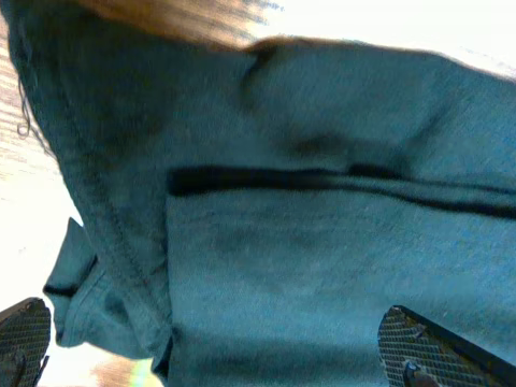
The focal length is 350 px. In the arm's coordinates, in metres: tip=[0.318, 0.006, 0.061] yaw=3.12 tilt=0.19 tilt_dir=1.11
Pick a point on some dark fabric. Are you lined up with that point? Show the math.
Dark fabric: pixel (313, 183)
Going straight down, the gripper lands at: (229, 178)
Error right in the picture ≈ 0.035 m
Error up in the picture ≈ 0.000 m
Picture right, in the arm's axes = (cos(yaw), sin(yaw)) = (cos(3.12), sin(3.12)) = (-1.000, 0.022)
Picture up, in the arm's axes = (-sin(yaw), cos(yaw)) = (-0.022, -1.000)
Move = error right · picture right + error up · picture up = 0.035 · (-1.000, 0.022) + 0.000 · (-0.022, -1.000) = (-0.035, 0.001) m
Target = tip + move = (0.318, 0.006) + (-0.035, 0.001) = (0.283, 0.007) m
Distance to move = √((-0.035)² + 0.001²) = 0.035 m
Lined up (within 0.02 m)? 0.035 ≥ 0.02, so no
